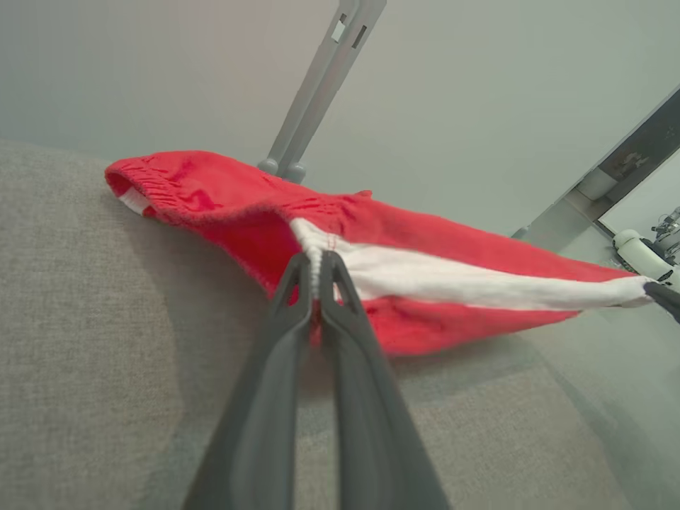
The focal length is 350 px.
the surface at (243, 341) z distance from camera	179 mm
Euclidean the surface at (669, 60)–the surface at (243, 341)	1270 mm
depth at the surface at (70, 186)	194 mm
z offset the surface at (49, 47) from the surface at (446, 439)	164 mm
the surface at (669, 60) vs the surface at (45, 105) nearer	the surface at (45, 105)
